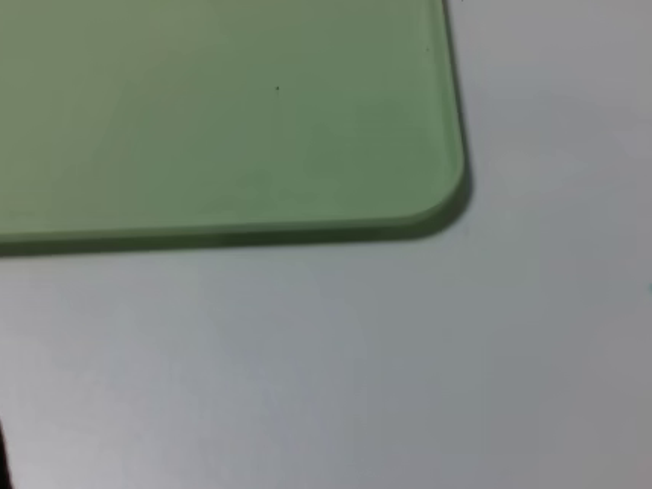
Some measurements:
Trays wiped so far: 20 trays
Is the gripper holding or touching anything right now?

Nothing that can be seen.

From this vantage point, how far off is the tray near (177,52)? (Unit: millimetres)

458

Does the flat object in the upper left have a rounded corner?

Yes, its visible corner is rounded.

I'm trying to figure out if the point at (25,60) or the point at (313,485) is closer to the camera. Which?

point at (313,485)

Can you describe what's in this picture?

Part of a green tray-like object with a rounded corner lies on a plain pale grey surface, with a bit of something dark at the lower left edge.

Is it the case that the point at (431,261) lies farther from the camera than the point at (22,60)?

Nope.

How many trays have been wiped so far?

So far, 20 trays have been wiped.

